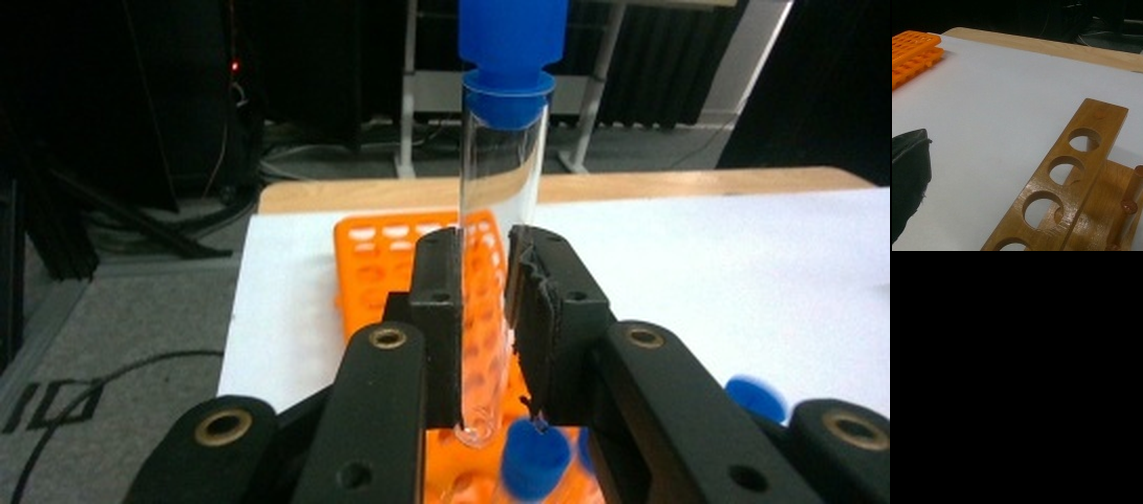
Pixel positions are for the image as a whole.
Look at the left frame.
The orange rack near column 368, row 261 sits 28 centimeters from the camera.
In camera coordinates, pixel column 423, row 141 has a depth of 203 centimeters.
In this image, the depth of pixel column 806, row 145 is roughly 124 centimeters.
